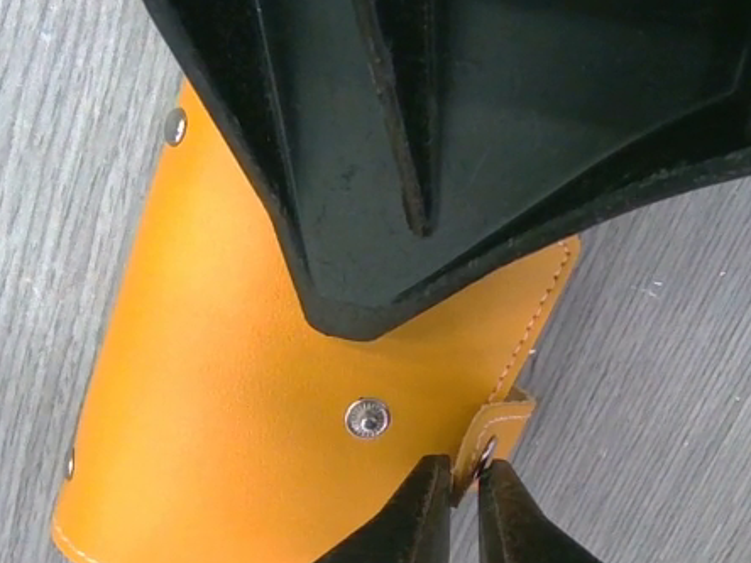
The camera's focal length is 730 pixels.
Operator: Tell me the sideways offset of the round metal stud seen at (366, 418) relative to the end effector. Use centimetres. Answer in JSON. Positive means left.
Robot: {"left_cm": 1.8}
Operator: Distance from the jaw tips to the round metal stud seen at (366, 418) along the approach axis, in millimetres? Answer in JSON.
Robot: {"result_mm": 6}
